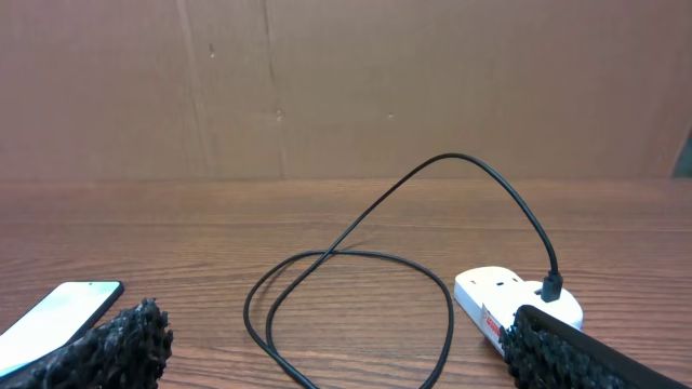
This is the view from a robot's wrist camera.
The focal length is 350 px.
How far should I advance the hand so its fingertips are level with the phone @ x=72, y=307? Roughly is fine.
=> 20 centimetres
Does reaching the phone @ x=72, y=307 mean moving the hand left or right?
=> Left
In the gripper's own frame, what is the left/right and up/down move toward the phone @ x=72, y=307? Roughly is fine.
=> Left 28 centimetres, then down 18 centimetres
